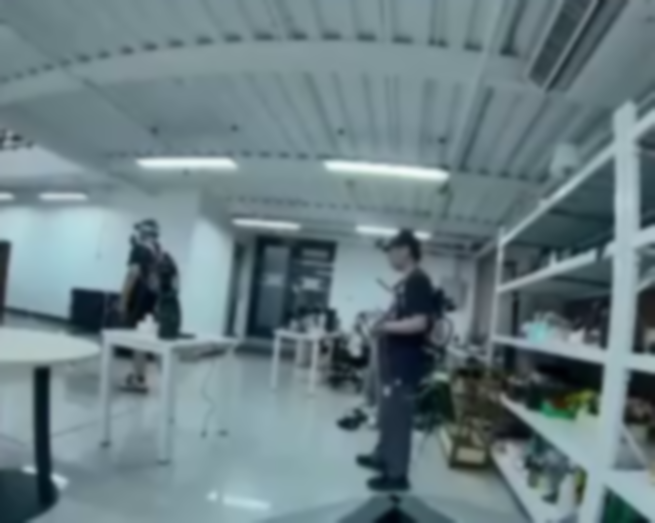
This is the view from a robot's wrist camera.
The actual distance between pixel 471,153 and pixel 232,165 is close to 2.5 m.
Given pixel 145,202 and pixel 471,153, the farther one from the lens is pixel 145,202.
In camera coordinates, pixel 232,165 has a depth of 4.0 m.
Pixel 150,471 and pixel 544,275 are 2.6 m apart.
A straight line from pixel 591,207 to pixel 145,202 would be 5.5 m long.
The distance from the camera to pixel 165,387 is 2.2 m.
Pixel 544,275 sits 1.9 m from the camera.
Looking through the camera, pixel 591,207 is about 1.9 m away.
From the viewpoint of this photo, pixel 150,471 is 1.9 m away.
